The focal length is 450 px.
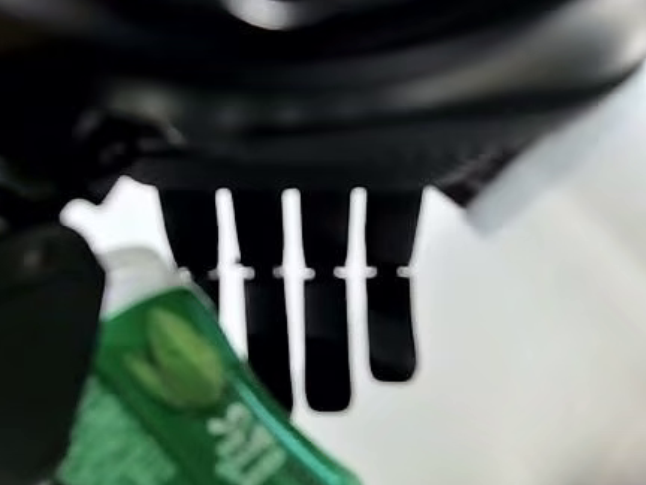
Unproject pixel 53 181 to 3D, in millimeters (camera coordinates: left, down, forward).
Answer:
(38, -8, 64)

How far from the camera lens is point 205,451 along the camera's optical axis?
8.8 centimetres

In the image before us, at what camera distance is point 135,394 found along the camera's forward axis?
89 millimetres

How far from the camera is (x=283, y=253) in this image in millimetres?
117

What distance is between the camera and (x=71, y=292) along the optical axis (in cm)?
6.2

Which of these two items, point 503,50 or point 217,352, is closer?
point 503,50

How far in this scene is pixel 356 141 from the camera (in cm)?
6.3

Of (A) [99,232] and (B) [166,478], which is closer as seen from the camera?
(B) [166,478]

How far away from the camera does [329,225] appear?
10.5 centimetres

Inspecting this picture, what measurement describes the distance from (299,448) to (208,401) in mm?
22

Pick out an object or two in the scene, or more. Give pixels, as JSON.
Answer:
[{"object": "can", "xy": [213, 478]}]

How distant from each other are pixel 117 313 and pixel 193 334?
16 mm

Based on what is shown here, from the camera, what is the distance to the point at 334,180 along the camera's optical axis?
3.11 inches

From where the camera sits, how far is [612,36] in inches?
2.12

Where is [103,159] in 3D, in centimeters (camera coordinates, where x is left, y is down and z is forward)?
(3.2, -1.2, 6.7)

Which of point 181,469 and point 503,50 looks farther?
point 181,469

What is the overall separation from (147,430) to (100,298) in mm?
37

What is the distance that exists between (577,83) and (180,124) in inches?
1.96
